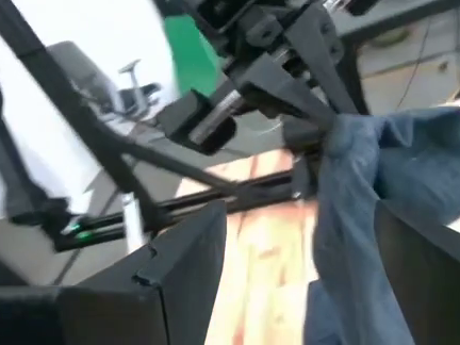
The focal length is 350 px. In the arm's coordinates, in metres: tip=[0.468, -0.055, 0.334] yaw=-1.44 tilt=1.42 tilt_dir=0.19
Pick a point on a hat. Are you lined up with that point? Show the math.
Hat: pixel (407, 175)
Spot straight below the gripper: below the picture
Error right in the picture ~ 0.044 m
Error up in the picture ~ 0.058 m
Picture right, in the arm's axes = (cos(yaw), sin(yaw)) = (cos(-1.44), sin(-1.44)) = (0.130, -0.991)
Picture up, in the arm's axes = (-sin(yaw), cos(yaw)) = (0.991, 0.130)
Move = error right * picture right + error up * picture up = 0.044 * (0.130, -0.991) + 0.058 * (0.991, 0.130) = (0.063, -0.036) m
Goal = tip + move = (0.468, -0.055) + (0.063, -0.036) = (0.531, -0.091) m
Length of the move = sqrt(0.063**2 + (-0.036)**2) = 0.073 m
Lined up (within 0.02 m)? 0.073 >= 0.02, so no
